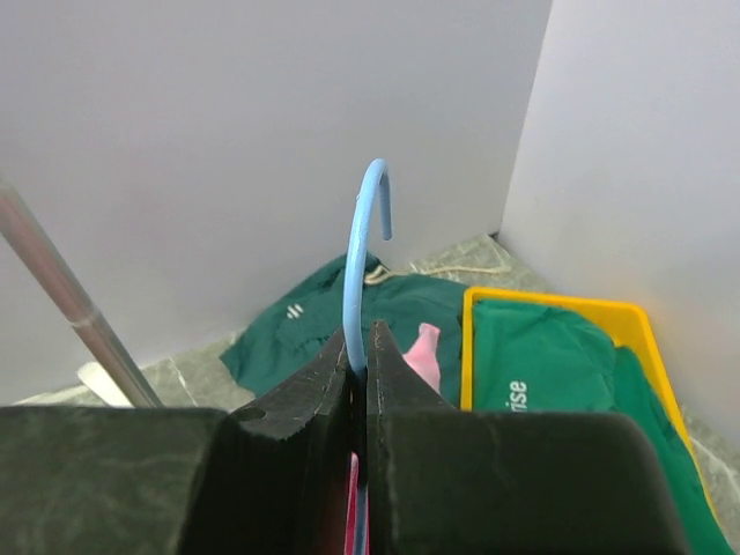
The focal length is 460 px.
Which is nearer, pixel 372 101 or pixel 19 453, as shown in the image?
pixel 19 453

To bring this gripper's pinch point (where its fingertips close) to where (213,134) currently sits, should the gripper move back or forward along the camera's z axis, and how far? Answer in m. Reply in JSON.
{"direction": "forward", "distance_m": 0.353}

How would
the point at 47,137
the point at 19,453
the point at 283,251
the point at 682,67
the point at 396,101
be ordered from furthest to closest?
the point at 283,251
the point at 396,101
the point at 682,67
the point at 47,137
the point at 19,453

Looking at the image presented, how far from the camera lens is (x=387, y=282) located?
0.691 metres

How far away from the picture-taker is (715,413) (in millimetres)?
582

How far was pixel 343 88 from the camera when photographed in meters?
0.540

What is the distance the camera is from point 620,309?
62.6 cm

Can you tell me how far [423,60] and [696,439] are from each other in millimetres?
578

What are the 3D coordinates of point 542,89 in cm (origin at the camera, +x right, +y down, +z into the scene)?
(23.8, -26.9, 65.5)

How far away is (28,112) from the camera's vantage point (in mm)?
412

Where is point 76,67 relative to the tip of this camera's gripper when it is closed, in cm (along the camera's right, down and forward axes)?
(-26.8, -20.7, 25.8)

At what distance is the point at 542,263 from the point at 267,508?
792 millimetres

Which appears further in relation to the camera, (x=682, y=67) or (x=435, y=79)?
(x=435, y=79)

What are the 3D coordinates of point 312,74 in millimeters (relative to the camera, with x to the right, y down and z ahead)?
(-75, -227, 512)

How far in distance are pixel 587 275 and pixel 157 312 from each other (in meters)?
0.631

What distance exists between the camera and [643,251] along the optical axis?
0.600 metres

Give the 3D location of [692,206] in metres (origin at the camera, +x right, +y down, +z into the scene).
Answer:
(0.364, -0.080, 0.523)

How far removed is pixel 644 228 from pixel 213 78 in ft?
1.804

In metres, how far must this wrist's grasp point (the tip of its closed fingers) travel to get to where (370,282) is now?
0.530

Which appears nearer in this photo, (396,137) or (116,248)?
(116,248)

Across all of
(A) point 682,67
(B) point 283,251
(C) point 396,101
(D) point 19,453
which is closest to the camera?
(D) point 19,453

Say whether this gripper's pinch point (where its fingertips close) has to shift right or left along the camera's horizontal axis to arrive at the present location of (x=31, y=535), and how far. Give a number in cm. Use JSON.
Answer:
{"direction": "left", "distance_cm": 1.7}

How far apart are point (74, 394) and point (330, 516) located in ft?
2.211

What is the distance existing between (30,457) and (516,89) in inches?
28.61

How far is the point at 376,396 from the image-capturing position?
84mm

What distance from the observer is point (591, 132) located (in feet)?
1.993

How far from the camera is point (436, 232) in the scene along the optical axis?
781 mm
